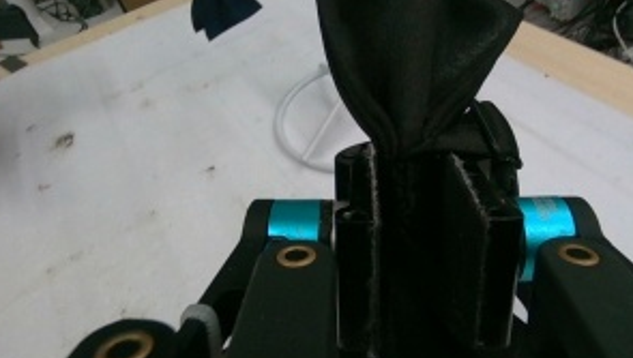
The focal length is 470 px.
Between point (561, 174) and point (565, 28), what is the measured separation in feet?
4.664

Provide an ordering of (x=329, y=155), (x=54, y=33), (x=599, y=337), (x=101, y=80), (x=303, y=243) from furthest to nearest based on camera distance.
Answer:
(x=54, y=33) → (x=101, y=80) → (x=329, y=155) → (x=303, y=243) → (x=599, y=337)

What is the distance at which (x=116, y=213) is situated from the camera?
340 millimetres

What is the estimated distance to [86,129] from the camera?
1.394ft

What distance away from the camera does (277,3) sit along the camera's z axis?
1.717 ft

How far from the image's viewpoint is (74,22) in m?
2.079

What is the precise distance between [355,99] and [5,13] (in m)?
0.401

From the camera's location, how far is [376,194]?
0.277ft

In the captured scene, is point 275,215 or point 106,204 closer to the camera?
point 275,215

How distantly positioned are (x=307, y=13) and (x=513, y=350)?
460mm

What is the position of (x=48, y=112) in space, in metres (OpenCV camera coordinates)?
(-0.249, -0.063, 0.458)

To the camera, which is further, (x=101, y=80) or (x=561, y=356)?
(x=101, y=80)

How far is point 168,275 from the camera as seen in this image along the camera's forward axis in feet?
0.957

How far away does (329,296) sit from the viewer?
0.061m

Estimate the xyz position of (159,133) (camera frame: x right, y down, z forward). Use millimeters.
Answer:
(-127, -37, 396)

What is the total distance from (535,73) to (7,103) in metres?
0.495

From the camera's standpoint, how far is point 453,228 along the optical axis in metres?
0.082
